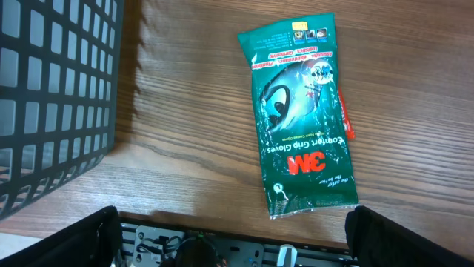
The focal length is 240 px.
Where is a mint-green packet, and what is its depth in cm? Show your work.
Location: (290, 47)
Endpoints: (285, 20), (315, 209)
Size in the image = sqrt((315 - 285)^2 + (209 - 20)^2) = 191 px
True size ≈ 28.4 cm
Distance = focal length * true size / size in the image = 240 * 28.4 / 191 = 35.7 cm
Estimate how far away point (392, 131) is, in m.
0.381
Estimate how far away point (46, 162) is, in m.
0.224
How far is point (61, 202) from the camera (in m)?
0.394
